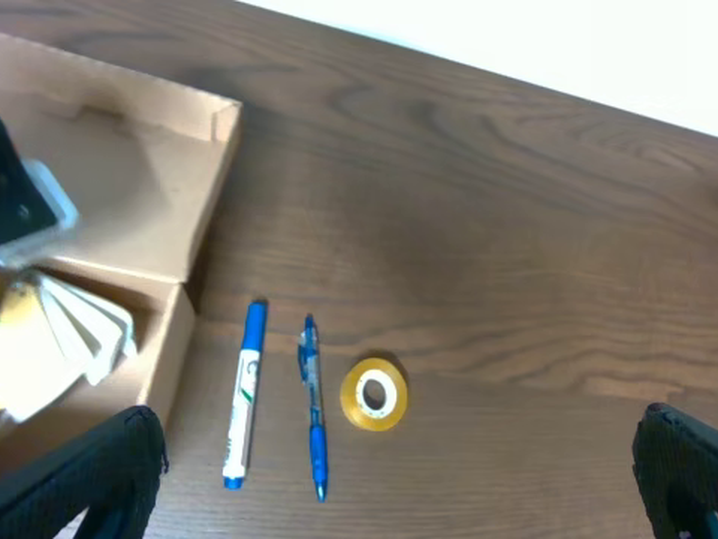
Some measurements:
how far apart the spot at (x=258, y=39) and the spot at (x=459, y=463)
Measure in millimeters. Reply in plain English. The segment joining the spot at (x=258, y=39) and the spot at (x=459, y=463) has a length of 448 millimeters.
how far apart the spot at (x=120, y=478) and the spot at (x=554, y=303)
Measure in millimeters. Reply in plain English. The segment joining the spot at (x=120, y=478) and the spot at (x=554, y=303) has a length of 455 millimeters.
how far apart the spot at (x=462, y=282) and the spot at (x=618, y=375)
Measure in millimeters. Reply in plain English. The segment joining the spot at (x=462, y=282) and the spot at (x=618, y=375) has a length of 184 millimeters.
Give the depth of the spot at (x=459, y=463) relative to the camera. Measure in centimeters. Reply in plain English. The z-distance from the camera to the spot at (x=459, y=463) is 40.9 centimeters.
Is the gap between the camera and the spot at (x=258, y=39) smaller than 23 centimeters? No.
